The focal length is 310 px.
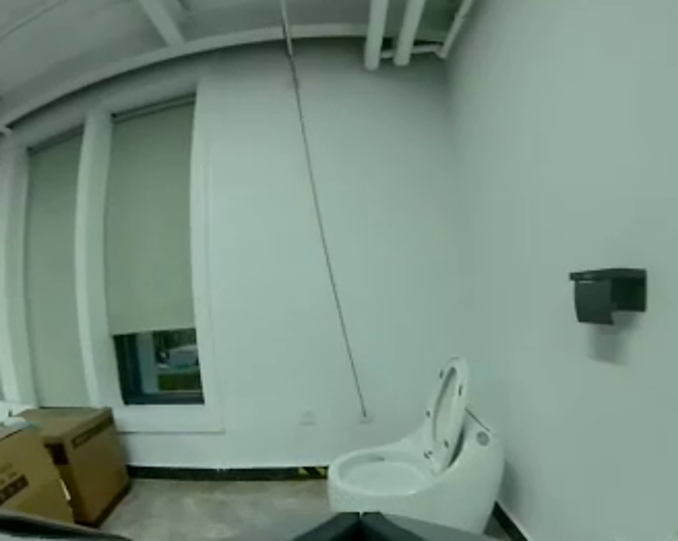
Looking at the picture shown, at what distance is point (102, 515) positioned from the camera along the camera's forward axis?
1151 millimetres

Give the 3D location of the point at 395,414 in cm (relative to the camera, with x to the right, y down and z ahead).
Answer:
(33.4, 83.8, 168.2)

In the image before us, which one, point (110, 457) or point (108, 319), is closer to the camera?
point (110, 457)

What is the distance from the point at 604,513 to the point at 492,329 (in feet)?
3.07

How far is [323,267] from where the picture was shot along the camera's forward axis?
180.9 centimetres

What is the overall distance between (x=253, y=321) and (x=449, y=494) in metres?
1.38

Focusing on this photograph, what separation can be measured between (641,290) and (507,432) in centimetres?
88.2

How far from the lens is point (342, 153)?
6.226 ft

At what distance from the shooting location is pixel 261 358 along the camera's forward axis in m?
1.75

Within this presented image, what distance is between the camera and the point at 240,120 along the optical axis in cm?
195.1

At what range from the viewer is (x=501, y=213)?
1333 mm

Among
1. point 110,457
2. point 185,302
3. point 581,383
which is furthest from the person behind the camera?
point 185,302

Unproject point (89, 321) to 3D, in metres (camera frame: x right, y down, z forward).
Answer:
(-1.668, 0.243, 1.809)

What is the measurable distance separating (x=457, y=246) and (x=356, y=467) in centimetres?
133.4

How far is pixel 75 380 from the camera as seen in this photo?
1.73 meters

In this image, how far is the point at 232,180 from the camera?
189.8 cm

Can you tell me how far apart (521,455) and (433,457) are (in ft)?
1.29

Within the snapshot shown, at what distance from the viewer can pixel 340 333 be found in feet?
5.76

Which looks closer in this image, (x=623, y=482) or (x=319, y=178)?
(x=623, y=482)

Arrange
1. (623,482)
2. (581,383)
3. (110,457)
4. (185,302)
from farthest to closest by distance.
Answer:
(185,302) > (110,457) > (581,383) > (623,482)

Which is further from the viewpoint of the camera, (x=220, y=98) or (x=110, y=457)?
(x=220, y=98)

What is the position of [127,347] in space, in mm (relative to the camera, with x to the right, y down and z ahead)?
(-1538, 477, 2002)

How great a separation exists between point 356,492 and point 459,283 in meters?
1.29
